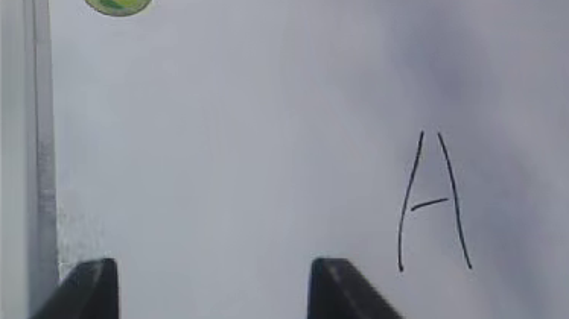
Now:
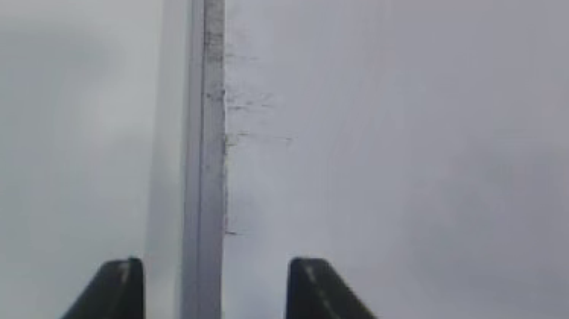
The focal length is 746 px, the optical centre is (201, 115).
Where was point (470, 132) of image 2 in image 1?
[261, 262]
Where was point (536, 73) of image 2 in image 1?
[311, 199]
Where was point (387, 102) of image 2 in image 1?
[196, 243]
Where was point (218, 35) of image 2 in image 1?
[54, 196]
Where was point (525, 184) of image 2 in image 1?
[302, 302]
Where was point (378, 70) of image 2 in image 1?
[188, 213]
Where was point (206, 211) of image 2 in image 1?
out of view
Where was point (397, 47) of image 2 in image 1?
[203, 189]
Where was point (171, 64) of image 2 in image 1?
[15, 228]
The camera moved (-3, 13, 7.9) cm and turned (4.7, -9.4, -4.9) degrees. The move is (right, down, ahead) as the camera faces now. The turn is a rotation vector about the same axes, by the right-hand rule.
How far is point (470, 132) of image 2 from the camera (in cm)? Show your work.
In image 1: (261, 262)
Lens distortion: small
With the camera's turn undone = (261, 262) rotated by (-4.7, 9.4, 4.9) degrees = (373, 342)
Shift in y = 342 - 132 = 210 px
Pixels from centre = 342 - 115 = 227 px
Depth = (focal length · move down - pixels from centre · move ahead) / shift = (746 · 13 - 227 · 7.9) / 210 = (9698 - 1793.3) / 210 = 7904.7 / 210 = 37.6 cm
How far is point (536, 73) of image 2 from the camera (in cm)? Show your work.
In image 1: (311, 199)
Lens distortion: small
With the camera's turn undone = (311, 199) rotated by (-4.7, 9.4, 4.9) degrees = (432, 281)
Shift in y = 281 - 73 = 208 px
Pixels from centre = 281 - 115 = 166 px
Depth = (focal length · move down - pixels from centre · move ahead) / shift = (746 · 13 - 166 · 7.9) / 208 = (9698 - 1311.4) / 208 = 8386.6 / 208 = 40.3 cm
